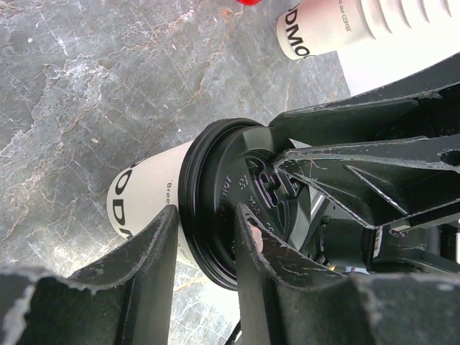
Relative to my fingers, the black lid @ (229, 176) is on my right.
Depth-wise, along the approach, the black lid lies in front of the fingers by 12 millimeters.
